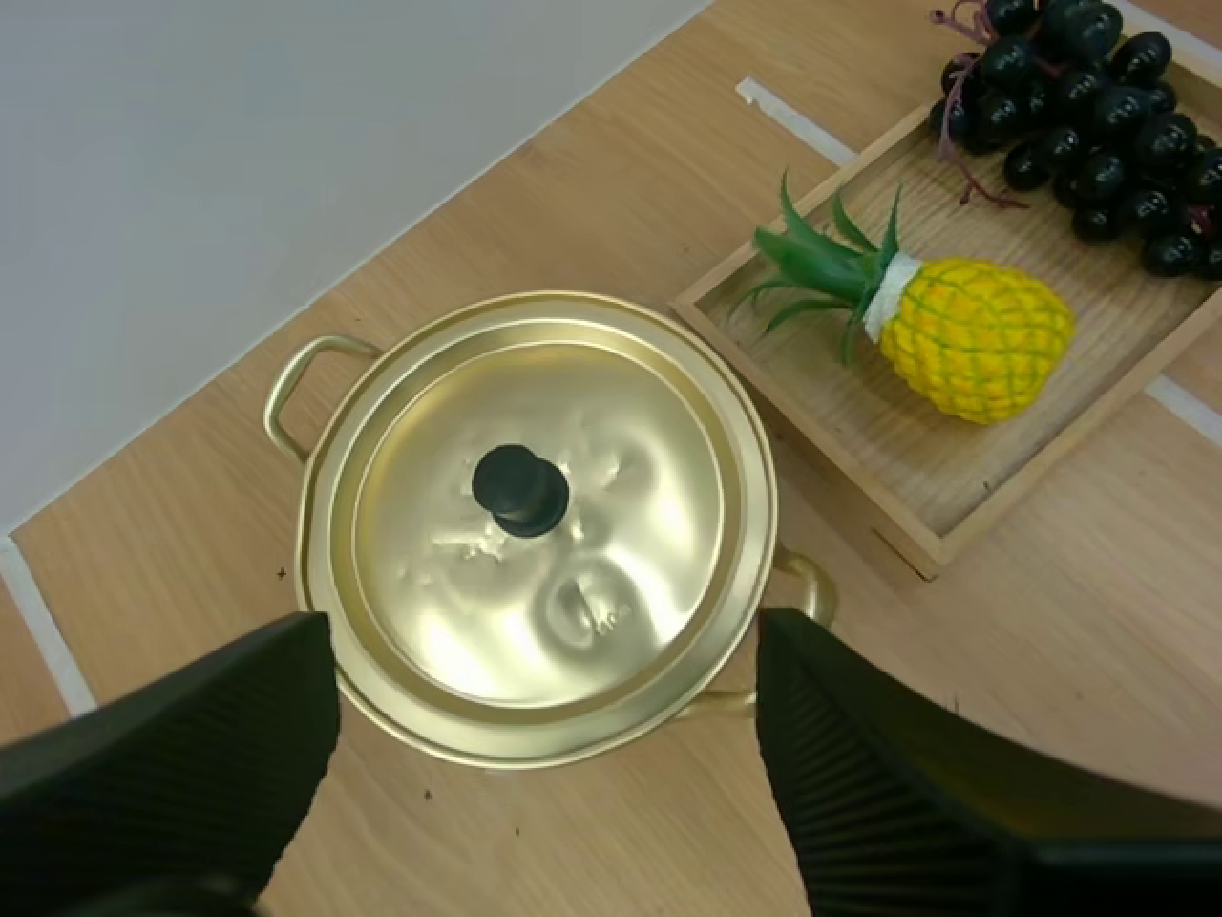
[request] How big is the black knob at pixel (520,486) along its longest side in cm? Round it.
[reply] I'd put the black knob at pixel (520,486) at 3 cm.
[request] With the gripper opened to 1 cm, will the black knob at pixel (520,486) fit between the fingers? Answer yes or no.
[reply] no
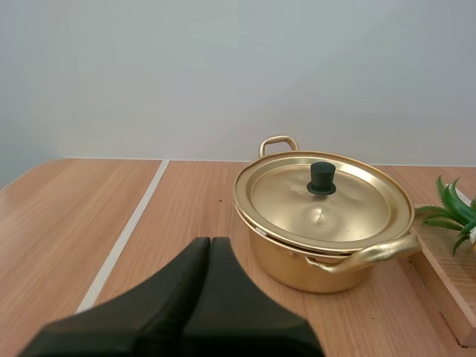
[request] With the gripper opened to 40 cm, will the pot at pixel (324,215) fit between the fingers? Answer yes or no.
[reply] yes
